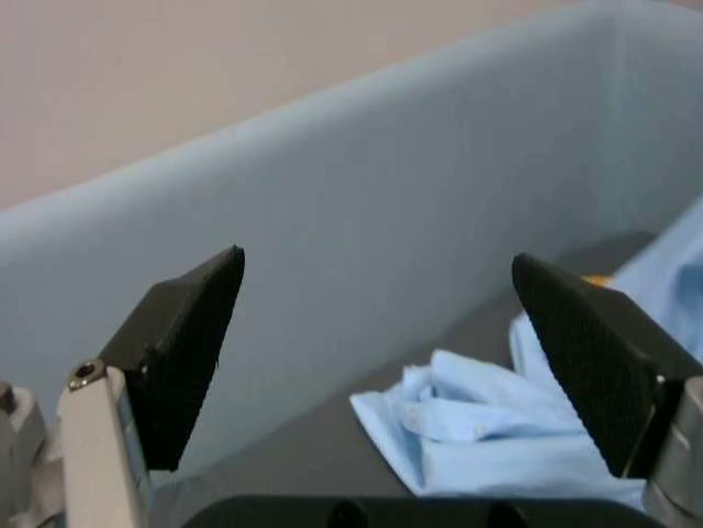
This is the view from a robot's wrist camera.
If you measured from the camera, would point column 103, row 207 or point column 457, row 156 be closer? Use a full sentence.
Weighing point column 103, row 207 against point column 457, row 156 for camera distance, the nearer is point column 103, row 207.
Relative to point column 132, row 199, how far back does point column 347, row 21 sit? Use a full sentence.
The depth gap between point column 132, row 199 and the farther point column 347, row 21 is 12.0 centimeters.
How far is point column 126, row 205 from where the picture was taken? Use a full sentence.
Seen from the camera, point column 126, row 205 lies at a depth of 45.1 centimeters.
